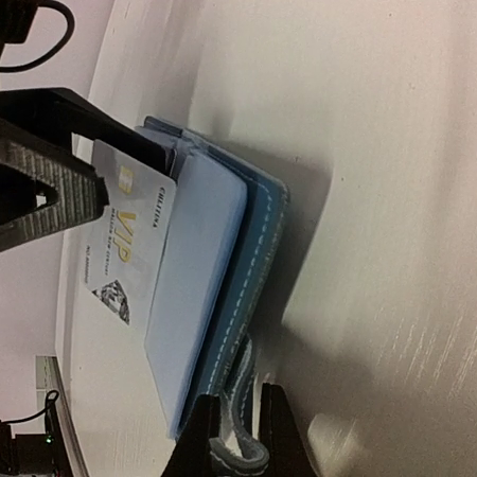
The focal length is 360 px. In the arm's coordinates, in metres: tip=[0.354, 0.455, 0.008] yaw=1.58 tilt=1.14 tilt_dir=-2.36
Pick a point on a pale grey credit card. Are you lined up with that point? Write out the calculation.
Pale grey credit card: at (125, 241)
Going straight down, the gripper lands at: (232, 408)
Offset right in the image ≈ -0.067 m
Offset up in the image ≈ 0.060 m
Image right, in the arm's axes = (cos(yaw), sin(yaw)) = (cos(1.58), sin(1.58)) = (-0.009, 1.000)
Image up, in the arm's axes = (-sin(yaw), cos(yaw)) = (-1.000, -0.009)
Move = offset right * image right + offset up * image up = -0.067 * (-0.009, 1.000) + 0.060 * (-1.000, -0.009) = (-0.059, -0.068) m
New position = tip + move = (0.354, 0.455) + (-0.059, -0.068) = (0.295, 0.387) m
Length of the move = sqrt((-0.059)^2 + (-0.068)^2) = 0.090 m
Lined up (within 0.02 m)? 0.090 >= 0.02, so no
